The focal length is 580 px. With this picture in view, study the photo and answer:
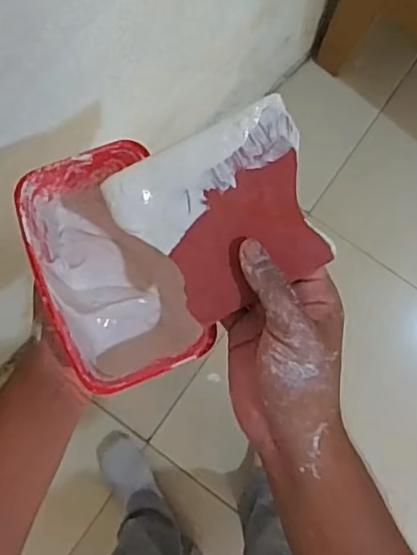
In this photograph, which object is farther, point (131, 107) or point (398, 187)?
point (398, 187)

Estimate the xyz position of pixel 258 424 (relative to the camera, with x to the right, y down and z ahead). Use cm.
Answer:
(3.0, 8.6, 35.0)

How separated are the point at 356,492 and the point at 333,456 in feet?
0.084

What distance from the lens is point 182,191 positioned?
1.162 feet

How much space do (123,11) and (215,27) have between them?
225 millimetres

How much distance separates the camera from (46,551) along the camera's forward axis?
132.4cm

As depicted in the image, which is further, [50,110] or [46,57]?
[50,110]

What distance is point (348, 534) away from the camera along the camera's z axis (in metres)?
0.342

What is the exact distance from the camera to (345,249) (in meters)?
1.239

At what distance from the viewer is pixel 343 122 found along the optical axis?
1.218m

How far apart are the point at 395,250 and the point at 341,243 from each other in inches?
6.24

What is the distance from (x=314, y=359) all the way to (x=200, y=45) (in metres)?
0.535

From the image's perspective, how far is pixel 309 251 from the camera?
1.160ft

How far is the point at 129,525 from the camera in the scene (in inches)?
45.64

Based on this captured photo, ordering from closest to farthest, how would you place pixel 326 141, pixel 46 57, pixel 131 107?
pixel 46 57 < pixel 131 107 < pixel 326 141

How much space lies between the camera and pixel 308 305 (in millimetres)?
358

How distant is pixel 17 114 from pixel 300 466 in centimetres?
40.3

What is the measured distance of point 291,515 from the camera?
0.355 m

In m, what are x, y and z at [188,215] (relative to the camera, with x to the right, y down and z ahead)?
(-0.012, -0.039, 0.358)

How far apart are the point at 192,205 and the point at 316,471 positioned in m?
0.171

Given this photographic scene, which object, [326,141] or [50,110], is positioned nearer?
[50,110]

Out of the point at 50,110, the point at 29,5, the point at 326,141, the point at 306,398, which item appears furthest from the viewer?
the point at 326,141

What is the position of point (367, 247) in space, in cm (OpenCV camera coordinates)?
(36.6, -7.2, 130.8)
